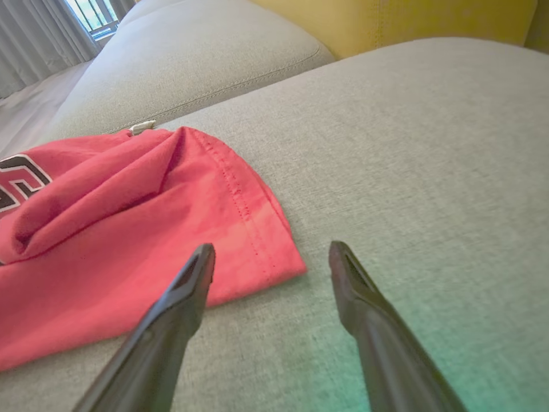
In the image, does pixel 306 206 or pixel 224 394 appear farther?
pixel 306 206

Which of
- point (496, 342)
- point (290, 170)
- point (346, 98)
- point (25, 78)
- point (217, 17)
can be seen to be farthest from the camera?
point (25, 78)

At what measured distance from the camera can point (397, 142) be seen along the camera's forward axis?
0.592 ft

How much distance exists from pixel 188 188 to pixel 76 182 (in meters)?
0.059

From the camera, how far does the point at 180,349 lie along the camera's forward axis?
2.80 inches

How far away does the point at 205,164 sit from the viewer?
0.562 ft

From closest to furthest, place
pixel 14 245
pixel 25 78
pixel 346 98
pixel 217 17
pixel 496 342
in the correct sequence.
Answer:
1. pixel 496 342
2. pixel 14 245
3. pixel 346 98
4. pixel 217 17
5. pixel 25 78

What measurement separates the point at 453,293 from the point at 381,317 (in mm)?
54

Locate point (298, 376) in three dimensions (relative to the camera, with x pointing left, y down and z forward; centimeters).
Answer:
(-0.9, 6.1, 9.7)

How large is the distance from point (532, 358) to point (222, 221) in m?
0.135

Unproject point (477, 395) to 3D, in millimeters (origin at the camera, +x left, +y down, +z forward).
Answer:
(-65, 60, 84)

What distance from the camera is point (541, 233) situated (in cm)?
11.8

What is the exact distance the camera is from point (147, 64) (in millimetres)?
537

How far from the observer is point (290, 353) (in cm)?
10.2

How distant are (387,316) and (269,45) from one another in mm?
515

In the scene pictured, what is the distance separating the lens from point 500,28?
45.4 cm

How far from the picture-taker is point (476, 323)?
99 millimetres

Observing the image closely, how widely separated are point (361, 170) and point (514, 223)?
76 mm

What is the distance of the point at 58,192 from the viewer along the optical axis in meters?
0.144

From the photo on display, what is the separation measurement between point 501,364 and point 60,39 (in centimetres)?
389.6

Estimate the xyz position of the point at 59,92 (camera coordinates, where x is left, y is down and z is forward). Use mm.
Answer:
(1730, -917, 2248)

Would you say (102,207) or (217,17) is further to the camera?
(217,17)

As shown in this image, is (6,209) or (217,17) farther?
(217,17)
